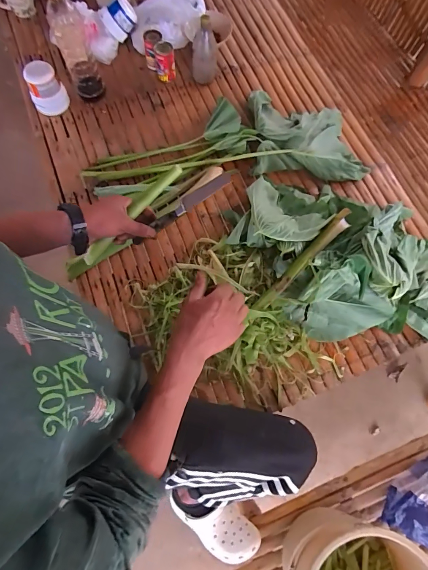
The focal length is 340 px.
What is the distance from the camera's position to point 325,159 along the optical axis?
880 millimetres

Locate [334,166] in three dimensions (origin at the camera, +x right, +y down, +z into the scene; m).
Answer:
(0.320, -0.315, 0.887)

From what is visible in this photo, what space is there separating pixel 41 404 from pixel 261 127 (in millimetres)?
883

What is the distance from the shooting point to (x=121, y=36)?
0.989 meters

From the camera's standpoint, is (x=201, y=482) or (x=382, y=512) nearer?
(x=201, y=482)

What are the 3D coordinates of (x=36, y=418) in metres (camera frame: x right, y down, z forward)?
(-0.133, 0.100, 0.251)

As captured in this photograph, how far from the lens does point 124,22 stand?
96.8cm

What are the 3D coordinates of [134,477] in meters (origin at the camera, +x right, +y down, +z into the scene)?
(-0.095, 0.230, 0.400)

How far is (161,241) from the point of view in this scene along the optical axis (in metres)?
0.847

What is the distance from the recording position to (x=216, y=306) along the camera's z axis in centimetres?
50.0

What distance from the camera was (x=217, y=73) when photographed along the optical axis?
100.3 centimetres

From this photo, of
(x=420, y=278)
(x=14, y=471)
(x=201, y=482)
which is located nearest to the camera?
(x=14, y=471)

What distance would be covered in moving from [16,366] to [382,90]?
180.0cm

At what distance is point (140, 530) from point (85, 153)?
0.867 meters

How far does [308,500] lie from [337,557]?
0.545 ft

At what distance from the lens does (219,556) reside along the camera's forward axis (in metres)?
0.879

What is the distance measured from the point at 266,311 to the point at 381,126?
1.195m

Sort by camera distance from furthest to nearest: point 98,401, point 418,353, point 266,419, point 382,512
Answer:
point 418,353, point 382,512, point 266,419, point 98,401

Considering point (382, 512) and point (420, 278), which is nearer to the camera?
point (420, 278)

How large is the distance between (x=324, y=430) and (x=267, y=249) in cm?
102.2

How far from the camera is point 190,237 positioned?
84.3cm

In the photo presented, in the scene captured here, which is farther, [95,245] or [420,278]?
[420,278]

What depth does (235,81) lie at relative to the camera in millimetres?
993
